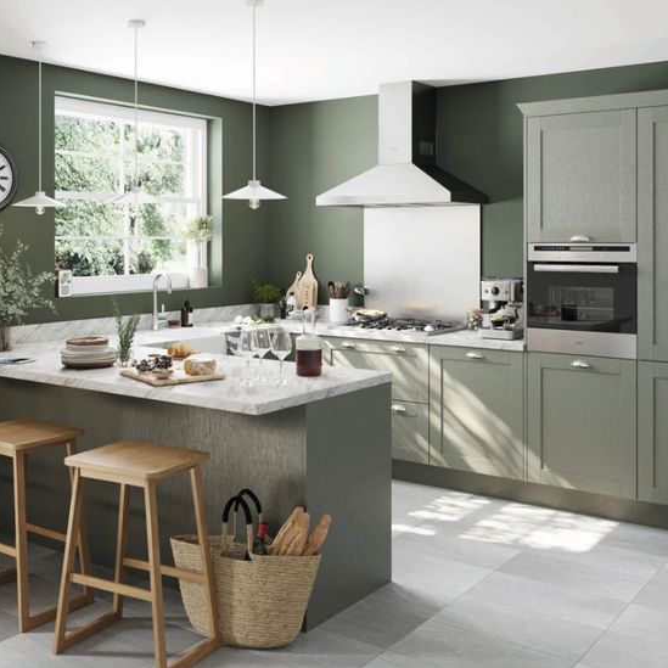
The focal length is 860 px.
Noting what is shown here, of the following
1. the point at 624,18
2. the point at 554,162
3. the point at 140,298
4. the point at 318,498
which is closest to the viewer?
the point at 318,498

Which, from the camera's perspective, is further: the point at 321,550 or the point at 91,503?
the point at 91,503

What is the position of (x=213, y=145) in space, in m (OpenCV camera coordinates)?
(-0.87, -1.37, 6.28)

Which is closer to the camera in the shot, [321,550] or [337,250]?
[321,550]

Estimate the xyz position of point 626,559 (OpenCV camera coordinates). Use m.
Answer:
(1.41, 1.08, 4.15)

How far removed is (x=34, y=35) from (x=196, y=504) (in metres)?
2.65

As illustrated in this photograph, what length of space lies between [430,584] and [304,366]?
1142 millimetres

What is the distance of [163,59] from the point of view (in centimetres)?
487

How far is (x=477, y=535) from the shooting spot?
4.48 m

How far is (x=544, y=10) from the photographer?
3.86m

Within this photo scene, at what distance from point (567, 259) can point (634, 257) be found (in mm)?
362

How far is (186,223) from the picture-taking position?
19.9 ft

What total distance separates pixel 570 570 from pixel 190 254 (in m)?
3.53

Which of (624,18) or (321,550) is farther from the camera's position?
(624,18)

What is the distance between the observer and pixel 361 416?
11.7ft

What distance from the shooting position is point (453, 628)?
133 inches

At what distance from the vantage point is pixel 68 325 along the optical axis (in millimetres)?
5215

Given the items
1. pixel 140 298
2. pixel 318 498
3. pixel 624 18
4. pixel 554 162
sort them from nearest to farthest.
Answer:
1. pixel 318 498
2. pixel 624 18
3. pixel 554 162
4. pixel 140 298

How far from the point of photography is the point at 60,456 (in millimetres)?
4167

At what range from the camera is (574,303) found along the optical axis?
4707 millimetres

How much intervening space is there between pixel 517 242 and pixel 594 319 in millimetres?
1014

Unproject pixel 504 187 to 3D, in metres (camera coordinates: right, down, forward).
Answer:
(1.09, -0.94, 5.54)

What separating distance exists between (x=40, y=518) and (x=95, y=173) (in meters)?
2.30
